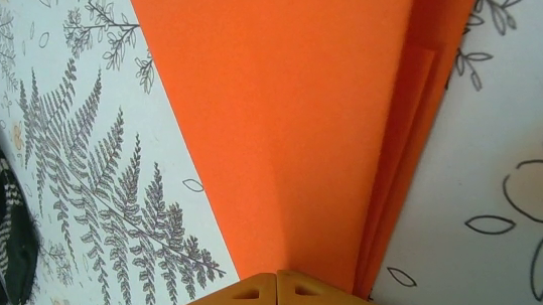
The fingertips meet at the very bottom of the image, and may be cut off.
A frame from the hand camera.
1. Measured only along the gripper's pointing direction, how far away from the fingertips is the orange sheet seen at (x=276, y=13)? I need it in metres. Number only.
0.014
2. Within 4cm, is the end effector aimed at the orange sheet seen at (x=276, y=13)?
No.
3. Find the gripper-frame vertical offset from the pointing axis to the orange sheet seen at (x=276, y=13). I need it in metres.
0.061 up
